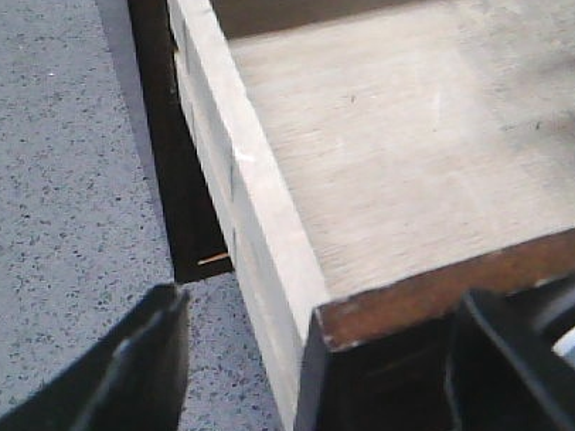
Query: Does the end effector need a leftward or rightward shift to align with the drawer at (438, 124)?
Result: From what I can see, right.
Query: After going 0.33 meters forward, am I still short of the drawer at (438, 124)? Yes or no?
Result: No.
